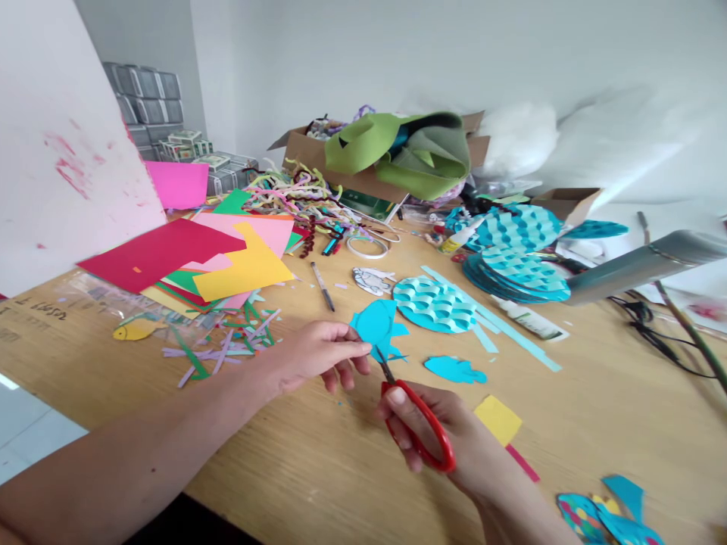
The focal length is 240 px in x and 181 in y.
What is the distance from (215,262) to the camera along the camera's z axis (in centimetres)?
34.0

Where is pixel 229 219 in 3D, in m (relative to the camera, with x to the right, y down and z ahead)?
(-0.272, -0.146, 0.431)

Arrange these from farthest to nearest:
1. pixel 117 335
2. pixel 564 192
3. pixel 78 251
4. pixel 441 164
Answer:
pixel 564 192 → pixel 441 164 → pixel 78 251 → pixel 117 335

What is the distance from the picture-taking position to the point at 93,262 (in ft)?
0.86

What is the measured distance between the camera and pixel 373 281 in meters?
0.46

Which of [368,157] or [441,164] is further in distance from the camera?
[441,164]

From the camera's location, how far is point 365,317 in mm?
280

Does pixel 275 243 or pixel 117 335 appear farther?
pixel 275 243

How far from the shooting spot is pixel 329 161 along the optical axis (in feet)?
1.42

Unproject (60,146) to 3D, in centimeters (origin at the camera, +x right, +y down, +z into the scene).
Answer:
(-33.3, -19.1, 17.9)

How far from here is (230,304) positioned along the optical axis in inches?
11.88

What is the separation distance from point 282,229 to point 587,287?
59.1 cm

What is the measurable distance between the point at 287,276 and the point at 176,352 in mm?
208

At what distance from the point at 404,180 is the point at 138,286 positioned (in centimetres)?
47.4

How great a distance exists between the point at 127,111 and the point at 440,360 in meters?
0.91

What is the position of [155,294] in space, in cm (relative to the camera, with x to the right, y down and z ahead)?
(-29.2, 4.2, 27.1)

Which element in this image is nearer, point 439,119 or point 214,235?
point 214,235

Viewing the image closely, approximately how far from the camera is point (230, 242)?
386 mm

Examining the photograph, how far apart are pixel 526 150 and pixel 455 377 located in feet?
2.63

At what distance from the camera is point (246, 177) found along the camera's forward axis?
0.56 metres

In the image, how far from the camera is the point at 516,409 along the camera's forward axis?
36.7 cm

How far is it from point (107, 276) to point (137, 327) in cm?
12.6

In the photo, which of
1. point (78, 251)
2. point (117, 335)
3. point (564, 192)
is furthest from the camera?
point (564, 192)
